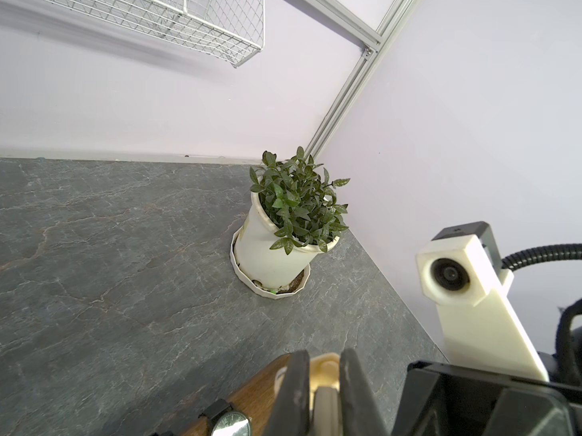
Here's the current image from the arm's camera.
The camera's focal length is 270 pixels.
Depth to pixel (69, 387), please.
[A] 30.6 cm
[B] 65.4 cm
A
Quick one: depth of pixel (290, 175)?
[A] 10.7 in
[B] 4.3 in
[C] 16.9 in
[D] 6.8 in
C
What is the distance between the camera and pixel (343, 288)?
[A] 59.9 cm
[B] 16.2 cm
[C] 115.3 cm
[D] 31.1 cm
A
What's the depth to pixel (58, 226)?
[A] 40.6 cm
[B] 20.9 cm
A
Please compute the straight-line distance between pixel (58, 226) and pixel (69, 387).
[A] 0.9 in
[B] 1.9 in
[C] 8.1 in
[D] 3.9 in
C
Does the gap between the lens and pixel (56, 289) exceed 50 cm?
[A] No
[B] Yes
A
